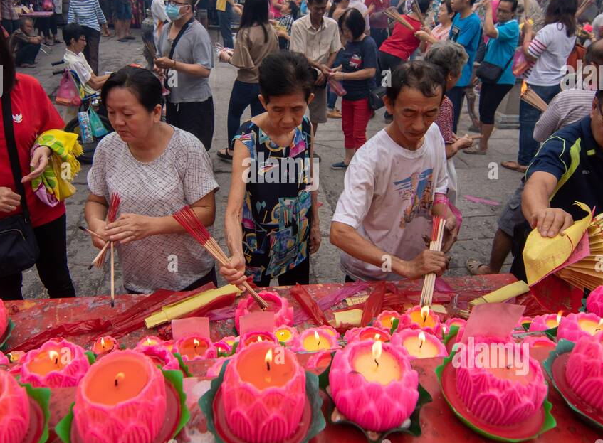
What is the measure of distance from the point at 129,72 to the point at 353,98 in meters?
3.47

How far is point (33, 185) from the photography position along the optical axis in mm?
2210

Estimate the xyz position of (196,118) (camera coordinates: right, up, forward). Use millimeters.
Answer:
(-1068, 1051, 4598)

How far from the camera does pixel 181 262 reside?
2.24m

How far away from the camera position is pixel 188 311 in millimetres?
1876

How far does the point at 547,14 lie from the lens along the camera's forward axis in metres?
5.31

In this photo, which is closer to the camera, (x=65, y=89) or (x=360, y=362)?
(x=360, y=362)

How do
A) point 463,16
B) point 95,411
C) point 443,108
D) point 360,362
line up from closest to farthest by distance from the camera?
1. point 95,411
2. point 360,362
3. point 443,108
4. point 463,16

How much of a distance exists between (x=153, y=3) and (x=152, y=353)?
5714 millimetres

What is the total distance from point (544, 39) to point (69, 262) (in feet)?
17.2

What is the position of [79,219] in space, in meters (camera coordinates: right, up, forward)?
(-2.16, 0.02, 4.37)

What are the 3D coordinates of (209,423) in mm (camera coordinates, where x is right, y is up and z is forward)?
(-175, -380, 877)

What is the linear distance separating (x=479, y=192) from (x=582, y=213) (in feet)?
10.5

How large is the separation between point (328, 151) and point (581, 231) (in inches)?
192

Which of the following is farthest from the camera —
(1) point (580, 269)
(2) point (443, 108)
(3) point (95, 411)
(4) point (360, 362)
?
(2) point (443, 108)

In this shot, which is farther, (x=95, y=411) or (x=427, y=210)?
(x=427, y=210)

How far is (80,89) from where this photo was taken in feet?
15.7

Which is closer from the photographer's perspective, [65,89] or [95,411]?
[95,411]

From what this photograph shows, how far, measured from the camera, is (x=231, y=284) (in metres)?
2.01

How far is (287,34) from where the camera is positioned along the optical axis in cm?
762

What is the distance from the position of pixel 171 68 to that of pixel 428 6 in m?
6.97

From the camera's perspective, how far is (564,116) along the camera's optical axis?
3.31 metres

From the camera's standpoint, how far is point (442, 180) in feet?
7.77
